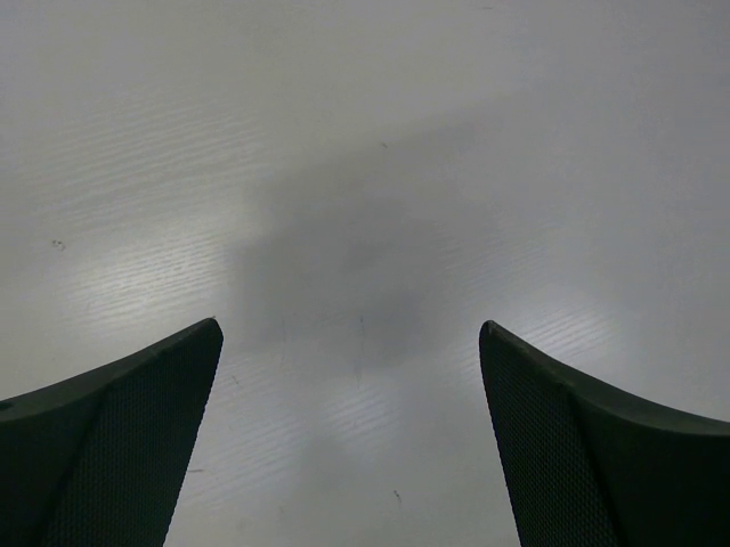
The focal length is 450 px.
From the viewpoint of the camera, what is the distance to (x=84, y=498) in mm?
78

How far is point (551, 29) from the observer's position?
12.44 inches

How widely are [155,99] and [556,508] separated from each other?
11.59 inches

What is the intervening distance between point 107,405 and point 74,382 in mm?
13

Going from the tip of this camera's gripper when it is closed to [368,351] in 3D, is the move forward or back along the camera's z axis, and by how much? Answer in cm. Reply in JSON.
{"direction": "forward", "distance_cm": 16.6}

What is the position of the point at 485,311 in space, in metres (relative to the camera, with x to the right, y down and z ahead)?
(0.088, 0.025, 0.329)

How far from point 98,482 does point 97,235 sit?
0.235 meters

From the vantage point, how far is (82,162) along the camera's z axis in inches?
10.64

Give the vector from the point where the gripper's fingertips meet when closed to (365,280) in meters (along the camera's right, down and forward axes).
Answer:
(0.006, -0.014, 0.160)

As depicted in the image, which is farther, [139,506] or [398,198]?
[398,198]

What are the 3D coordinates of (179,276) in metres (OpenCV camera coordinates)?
(-0.119, -0.001, 0.287)

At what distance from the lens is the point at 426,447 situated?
0.331 metres

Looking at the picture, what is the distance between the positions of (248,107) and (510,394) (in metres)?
0.245

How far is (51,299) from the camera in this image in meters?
0.275

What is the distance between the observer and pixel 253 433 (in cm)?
30.6

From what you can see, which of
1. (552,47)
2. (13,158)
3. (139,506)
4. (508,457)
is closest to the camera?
(139,506)

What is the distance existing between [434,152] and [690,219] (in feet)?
0.727

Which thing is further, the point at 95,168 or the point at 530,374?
the point at 95,168

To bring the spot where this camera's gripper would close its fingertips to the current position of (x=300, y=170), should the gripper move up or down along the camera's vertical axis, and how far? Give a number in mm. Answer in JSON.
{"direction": "up", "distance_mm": 87}

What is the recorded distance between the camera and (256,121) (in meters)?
0.286

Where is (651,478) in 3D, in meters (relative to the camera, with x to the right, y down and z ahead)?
(0.038, 0.027, 0.059)

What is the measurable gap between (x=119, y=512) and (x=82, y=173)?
24.6 cm

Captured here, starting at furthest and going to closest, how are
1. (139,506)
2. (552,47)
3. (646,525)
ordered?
1. (552,47)
2. (139,506)
3. (646,525)

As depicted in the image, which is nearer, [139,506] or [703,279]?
[139,506]

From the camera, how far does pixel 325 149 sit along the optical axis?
0.970 ft

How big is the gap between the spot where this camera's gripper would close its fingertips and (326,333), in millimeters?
162

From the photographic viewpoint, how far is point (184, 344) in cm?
12.0
